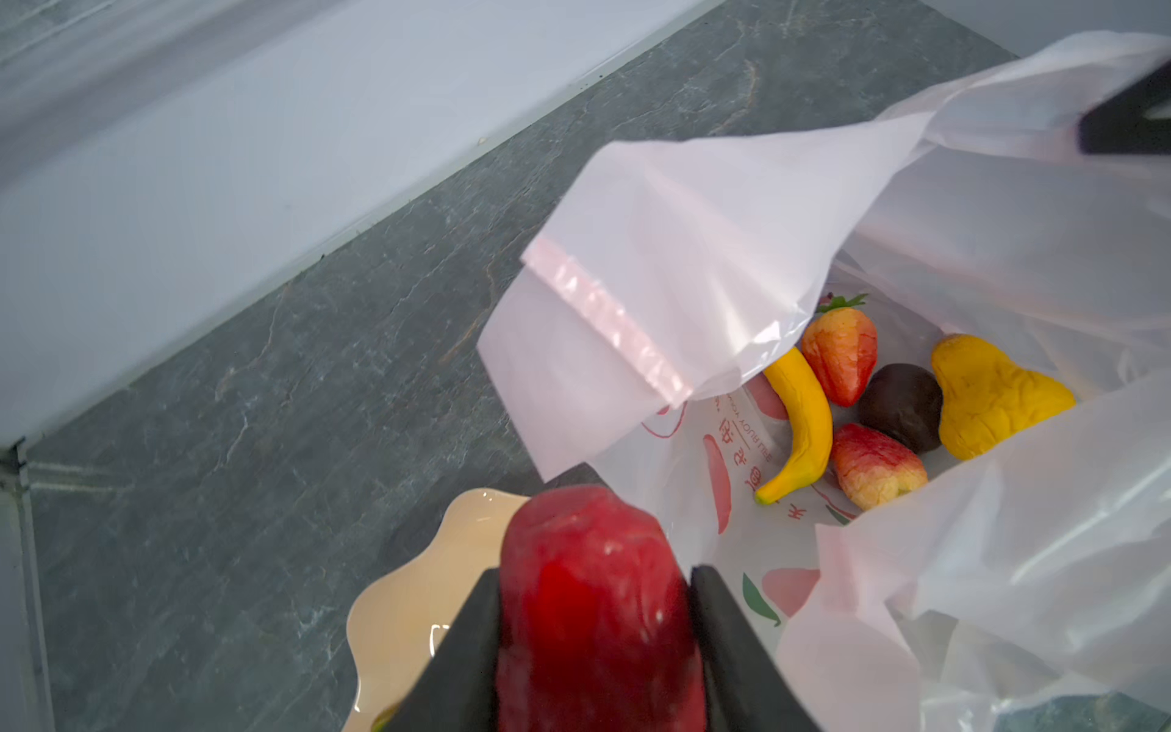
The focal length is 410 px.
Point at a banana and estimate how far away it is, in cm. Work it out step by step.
Pixel: (802, 424)
Opposite edges: (792, 492), (802, 354)
Size in pixels = sqrt((802 - 792)^2 + (492 - 354)^2) = 138 px
Actual size: about 10.4 cm
Distance = focal length * actual size / size in pixels = 410 * 10.4 / 138 = 30.9 cm
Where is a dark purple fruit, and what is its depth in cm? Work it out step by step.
Pixel: (899, 406)
Opposite edges: (892, 437), (928, 370)
Size in pixels = sqrt((928 - 892)^2 + (437 - 370)^2) = 76 px
Actual size: about 5.3 cm
Distance = focal length * actual size / size in pixels = 410 * 5.3 / 76 = 28.6 cm
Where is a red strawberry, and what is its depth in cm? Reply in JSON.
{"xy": [593, 602], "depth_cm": 8.0}
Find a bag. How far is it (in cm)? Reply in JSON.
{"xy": [698, 253], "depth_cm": 8.4}
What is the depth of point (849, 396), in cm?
32.3
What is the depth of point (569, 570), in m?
0.082
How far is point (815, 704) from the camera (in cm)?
15.1
